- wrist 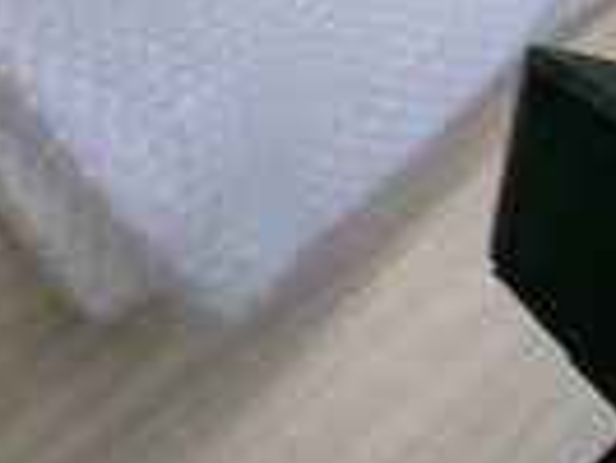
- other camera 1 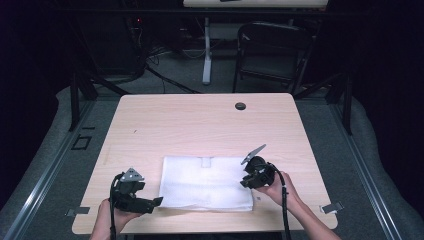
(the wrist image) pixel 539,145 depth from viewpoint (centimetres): 10.5
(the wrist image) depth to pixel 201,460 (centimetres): 17.3
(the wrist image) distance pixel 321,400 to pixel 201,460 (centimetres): 2.4
